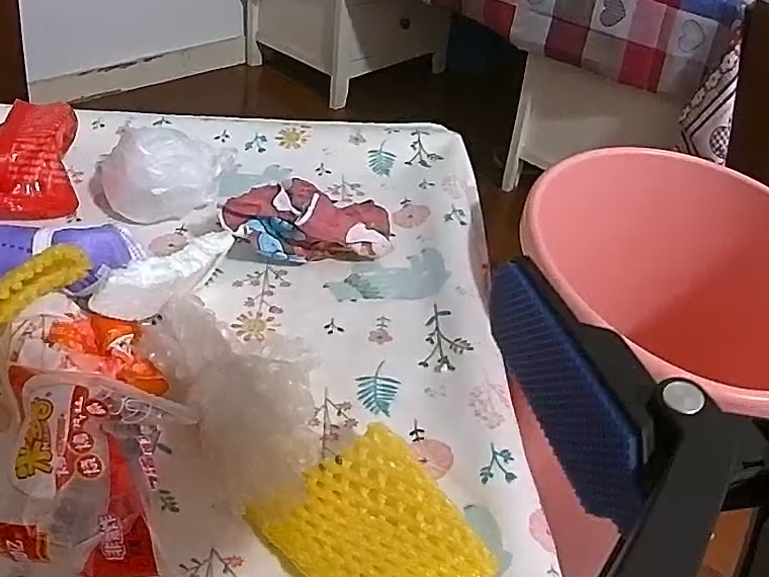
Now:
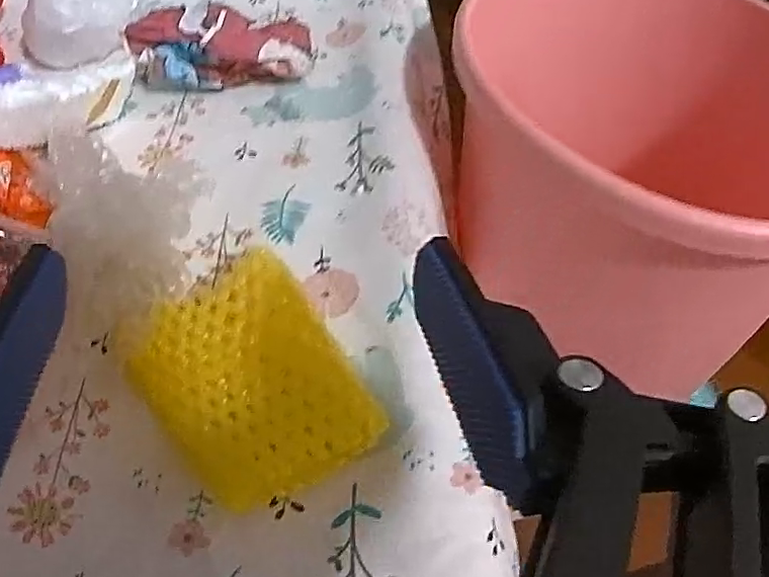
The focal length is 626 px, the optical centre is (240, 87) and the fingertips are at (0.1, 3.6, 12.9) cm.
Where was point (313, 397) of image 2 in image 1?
[429, 548]
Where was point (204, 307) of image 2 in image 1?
[329, 476]
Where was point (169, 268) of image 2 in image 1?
[300, 444]
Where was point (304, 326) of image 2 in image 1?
[417, 490]
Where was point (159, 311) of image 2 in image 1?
[292, 481]
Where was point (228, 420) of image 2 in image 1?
[358, 570]
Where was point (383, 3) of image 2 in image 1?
[444, 186]
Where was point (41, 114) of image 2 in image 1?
[166, 291]
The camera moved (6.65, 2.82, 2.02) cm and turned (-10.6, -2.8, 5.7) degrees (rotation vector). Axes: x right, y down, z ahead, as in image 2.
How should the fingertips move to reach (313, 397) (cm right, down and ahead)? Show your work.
Same point in image 1: (429, 548)
Lens distortion: too large to triangulate
Depth ≈ 15.7 cm
Right of the camera ≈ 2.0 cm
Down from the camera ≈ 8.6 cm
Offset = (right, down, depth) - fingertips = (2.0, 8.6, 15.7) - (0.1, 3.6, 12.9) = (1.9, 5.0, 2.8) cm
Would closing now pinch that exact spot? no
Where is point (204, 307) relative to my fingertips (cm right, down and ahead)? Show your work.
Same point in image 1: (329, 476)
Lens distortion: too large to triangulate
Depth ≈ 18.8 cm
Right of the camera ≈ -1.1 cm
Down from the camera ≈ 6.9 cm
Offset = (right, down, depth) - fingertips = (-1.1, 6.9, 18.8) - (0.1, 3.6, 12.9) = (-1.2, 3.3, 5.9) cm
Would closing now pinch that exact spot? no
